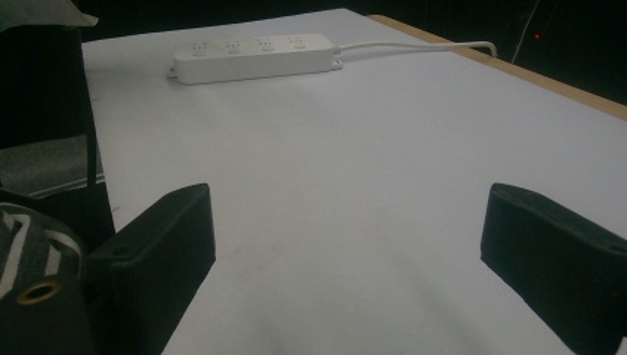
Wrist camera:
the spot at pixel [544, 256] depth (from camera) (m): 0.075
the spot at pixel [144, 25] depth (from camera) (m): 0.612
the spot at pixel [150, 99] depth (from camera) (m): 0.363
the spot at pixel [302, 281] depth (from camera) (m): 0.195
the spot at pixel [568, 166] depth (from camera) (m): 0.297
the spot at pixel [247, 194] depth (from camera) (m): 0.252
